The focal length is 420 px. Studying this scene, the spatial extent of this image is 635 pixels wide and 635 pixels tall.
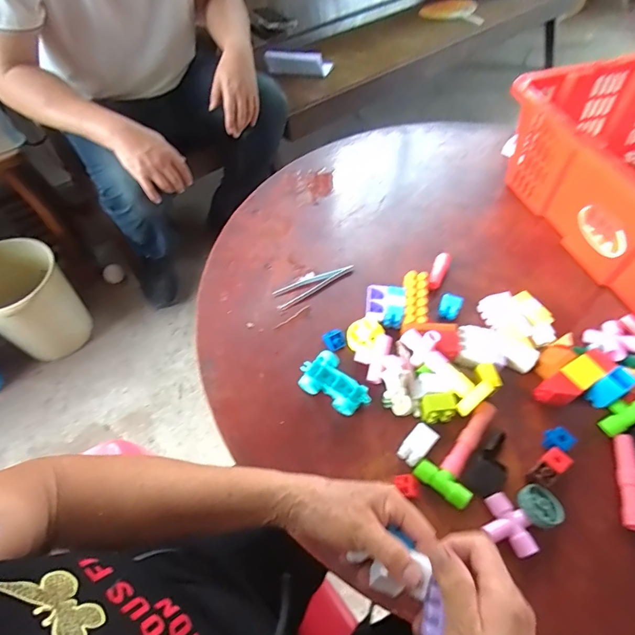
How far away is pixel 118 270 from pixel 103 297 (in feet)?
0.313

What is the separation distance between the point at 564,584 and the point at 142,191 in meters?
0.923

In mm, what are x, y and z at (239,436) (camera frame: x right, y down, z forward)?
(-87, 132, 464)

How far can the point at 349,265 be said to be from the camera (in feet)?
1.994

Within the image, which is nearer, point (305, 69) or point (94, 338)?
point (94, 338)

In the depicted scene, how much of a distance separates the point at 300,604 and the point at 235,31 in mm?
1061

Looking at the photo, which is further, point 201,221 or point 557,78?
point 201,221

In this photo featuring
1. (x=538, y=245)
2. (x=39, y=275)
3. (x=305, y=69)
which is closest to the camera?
(x=538, y=245)

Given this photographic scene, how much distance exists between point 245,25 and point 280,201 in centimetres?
52.1

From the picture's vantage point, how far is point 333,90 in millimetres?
1544

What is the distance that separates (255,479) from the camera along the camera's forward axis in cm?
33.6

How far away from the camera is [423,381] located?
0.486 m

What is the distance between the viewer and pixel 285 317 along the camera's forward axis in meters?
0.564

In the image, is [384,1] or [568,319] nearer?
[568,319]

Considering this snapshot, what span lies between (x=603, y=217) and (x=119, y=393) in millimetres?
1117

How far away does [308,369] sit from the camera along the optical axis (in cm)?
49.6

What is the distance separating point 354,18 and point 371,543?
2.110 m

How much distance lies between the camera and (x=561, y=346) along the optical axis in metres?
0.509

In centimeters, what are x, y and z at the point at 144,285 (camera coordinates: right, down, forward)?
(-52.8, -9.8, 127.4)

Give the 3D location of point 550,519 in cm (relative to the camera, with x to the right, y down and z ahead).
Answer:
(22.3, 19.4, 40.0)

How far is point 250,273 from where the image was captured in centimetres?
60.8

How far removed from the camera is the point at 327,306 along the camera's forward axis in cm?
57.1

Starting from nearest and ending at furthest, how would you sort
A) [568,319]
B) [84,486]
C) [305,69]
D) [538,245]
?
[84,486] < [568,319] < [538,245] < [305,69]
